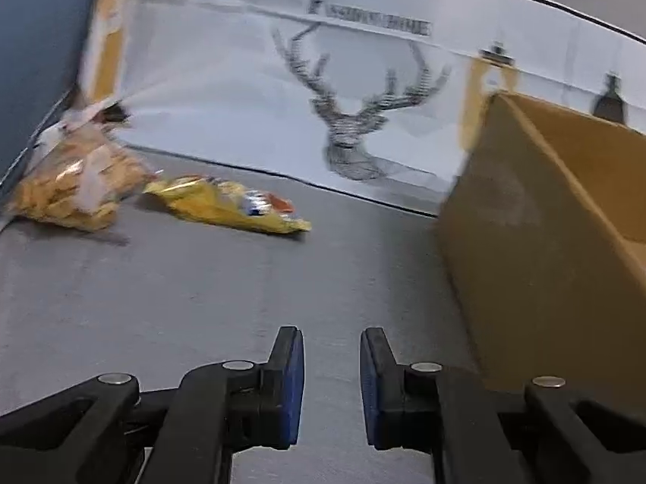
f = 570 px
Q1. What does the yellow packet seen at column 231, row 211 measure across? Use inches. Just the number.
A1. 1.2

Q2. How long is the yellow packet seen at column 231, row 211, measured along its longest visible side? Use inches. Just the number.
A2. 4.4

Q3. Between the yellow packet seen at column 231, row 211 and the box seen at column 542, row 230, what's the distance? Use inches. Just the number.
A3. 8.1

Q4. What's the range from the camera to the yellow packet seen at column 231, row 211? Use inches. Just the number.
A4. 15.2

